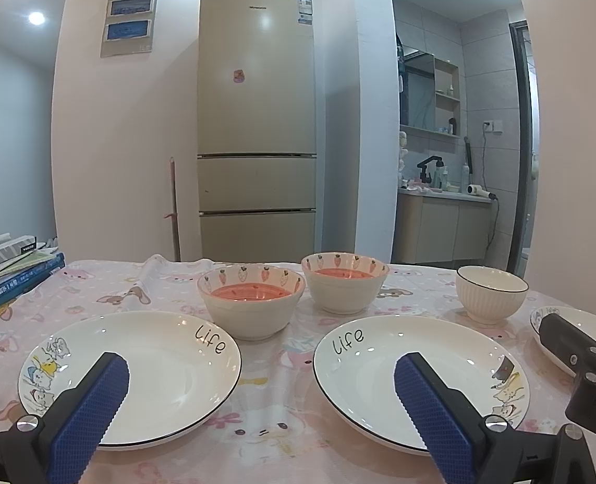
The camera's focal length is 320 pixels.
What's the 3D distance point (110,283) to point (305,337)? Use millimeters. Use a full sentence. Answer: A straight line from point (110,283) to point (305,337) would be 351 millimeters long.
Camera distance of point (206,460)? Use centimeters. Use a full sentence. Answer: Point (206,460) appears at a camera distance of 17.4 centimeters.
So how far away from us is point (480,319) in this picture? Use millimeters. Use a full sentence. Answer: The camera is separated from point (480,319) by 392 millimeters.
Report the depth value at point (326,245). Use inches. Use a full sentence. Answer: The range from the camera to point (326,245) is 79.2 inches.
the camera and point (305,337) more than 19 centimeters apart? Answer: Yes.
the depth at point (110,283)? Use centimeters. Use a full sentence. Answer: Point (110,283) lies at roughly 47.6 centimeters from the camera.
